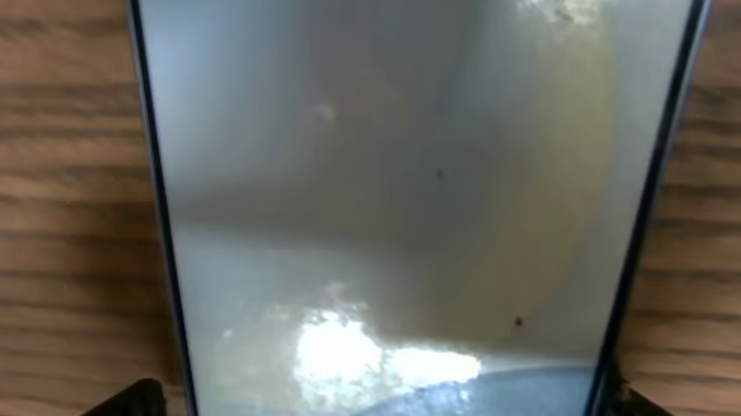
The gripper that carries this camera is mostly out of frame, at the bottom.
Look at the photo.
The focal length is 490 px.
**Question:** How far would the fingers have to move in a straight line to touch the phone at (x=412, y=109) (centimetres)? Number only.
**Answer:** 6

